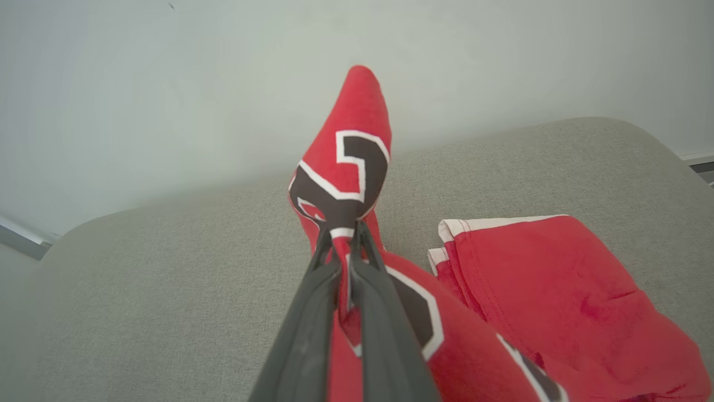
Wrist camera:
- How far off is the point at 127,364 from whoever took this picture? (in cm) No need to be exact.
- 30 cm
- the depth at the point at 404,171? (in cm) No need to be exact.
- 40 cm
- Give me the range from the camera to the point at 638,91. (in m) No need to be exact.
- 0.47 m
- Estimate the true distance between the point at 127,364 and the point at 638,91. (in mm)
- 872 mm
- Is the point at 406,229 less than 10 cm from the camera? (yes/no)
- no
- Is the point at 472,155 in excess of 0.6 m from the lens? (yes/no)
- no
